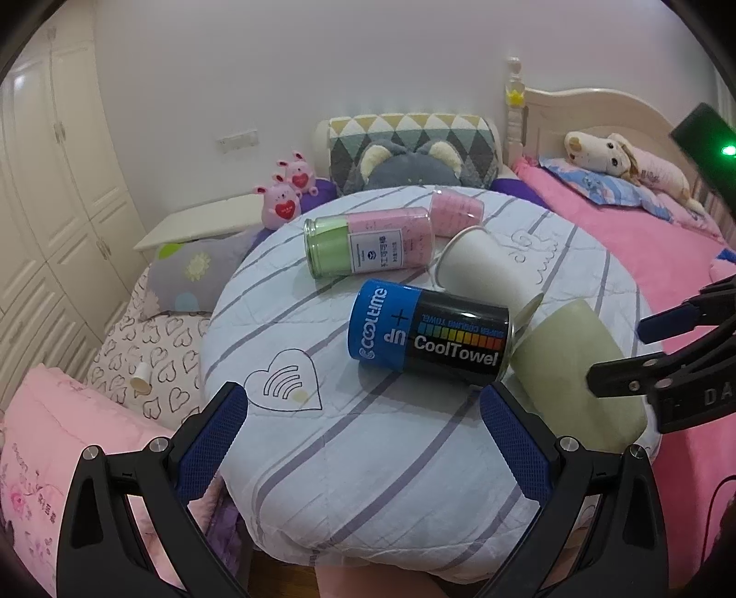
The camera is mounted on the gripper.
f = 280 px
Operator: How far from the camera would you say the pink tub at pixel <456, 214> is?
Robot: 12.7 in
